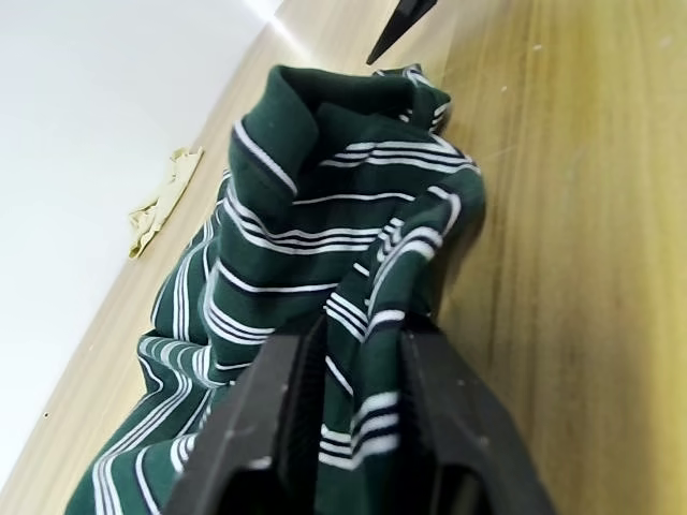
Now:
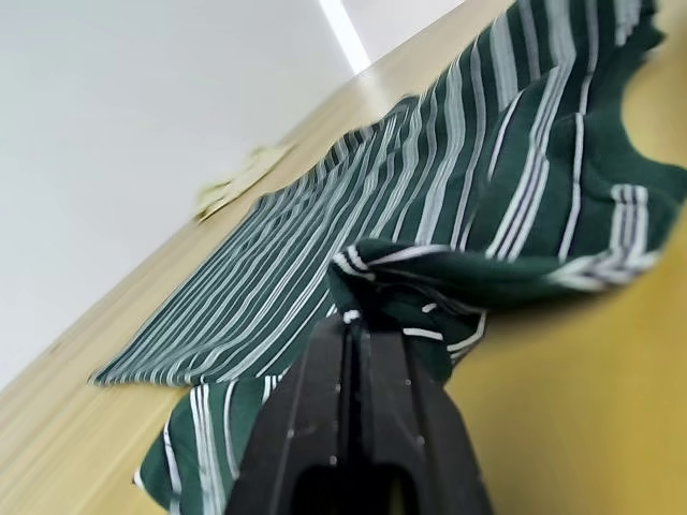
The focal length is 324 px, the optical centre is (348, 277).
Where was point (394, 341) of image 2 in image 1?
on the gripper
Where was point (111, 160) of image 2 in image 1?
[3, 221]
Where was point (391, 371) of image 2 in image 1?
on the gripper
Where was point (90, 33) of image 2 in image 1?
out of view
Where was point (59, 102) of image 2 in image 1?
out of view
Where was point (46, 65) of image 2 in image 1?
out of view
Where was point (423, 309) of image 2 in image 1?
on the gripper
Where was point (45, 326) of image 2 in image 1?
[7, 408]
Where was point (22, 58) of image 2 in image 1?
out of view
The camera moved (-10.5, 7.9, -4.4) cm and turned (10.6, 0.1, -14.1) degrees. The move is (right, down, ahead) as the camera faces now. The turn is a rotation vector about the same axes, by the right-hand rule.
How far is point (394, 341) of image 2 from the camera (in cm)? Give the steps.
Same point in image 1: it moves with the camera, so can't triangulate
Depth by eye ≈ 7.5 cm
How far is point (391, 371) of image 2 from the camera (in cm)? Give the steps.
Same point in image 1: it moves with the camera, so can't triangulate
Depth by eye ≈ 6.7 cm
